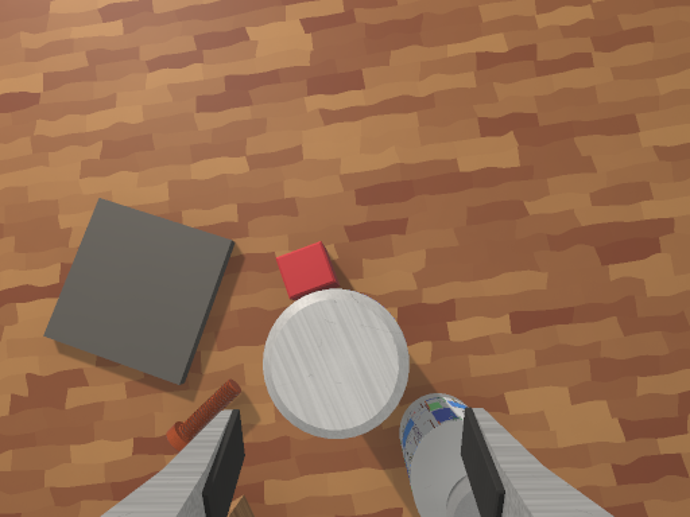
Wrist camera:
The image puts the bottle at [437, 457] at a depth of 0.18 metres.
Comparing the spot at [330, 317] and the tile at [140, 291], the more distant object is the tile at [140, 291].
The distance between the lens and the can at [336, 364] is 0.15 metres.
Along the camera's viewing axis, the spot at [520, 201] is 0.29 metres out.
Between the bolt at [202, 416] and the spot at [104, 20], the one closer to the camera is the bolt at [202, 416].
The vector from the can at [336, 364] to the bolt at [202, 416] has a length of 0.16 metres.
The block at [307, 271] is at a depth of 0.25 metres.
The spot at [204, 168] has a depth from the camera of 0.31 metres.
